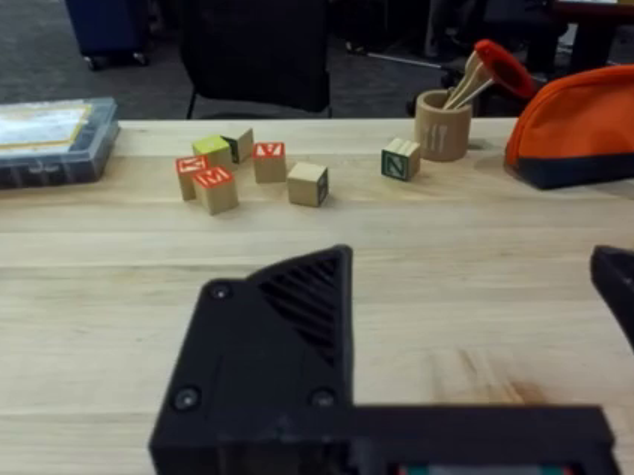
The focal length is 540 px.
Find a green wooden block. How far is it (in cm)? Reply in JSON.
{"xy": [399, 162], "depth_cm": 54.2}
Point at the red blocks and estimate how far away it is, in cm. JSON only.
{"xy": [202, 174], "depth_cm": 50.7}
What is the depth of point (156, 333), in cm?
38.8
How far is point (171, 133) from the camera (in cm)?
64.4
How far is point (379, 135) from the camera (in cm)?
63.5
